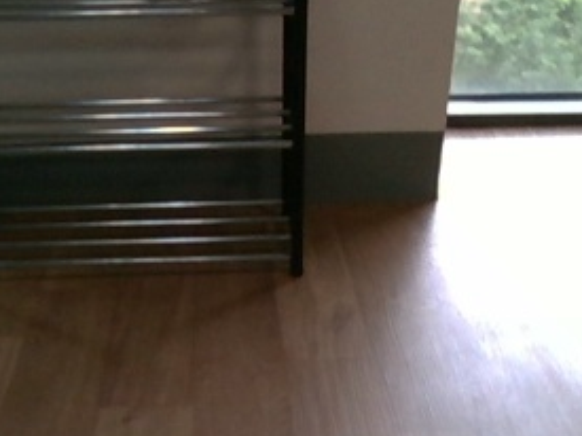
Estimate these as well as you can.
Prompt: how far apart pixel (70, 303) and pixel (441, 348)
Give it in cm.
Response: 48.1cm

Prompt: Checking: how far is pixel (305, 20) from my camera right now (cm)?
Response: The depth is 114.5cm.

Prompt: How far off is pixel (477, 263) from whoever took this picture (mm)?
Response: 1221mm from the camera.

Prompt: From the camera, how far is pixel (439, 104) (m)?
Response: I'd estimate 1.353m.

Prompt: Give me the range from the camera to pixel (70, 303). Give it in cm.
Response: Looks like 109.8cm.

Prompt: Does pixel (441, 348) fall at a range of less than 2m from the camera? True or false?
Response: true

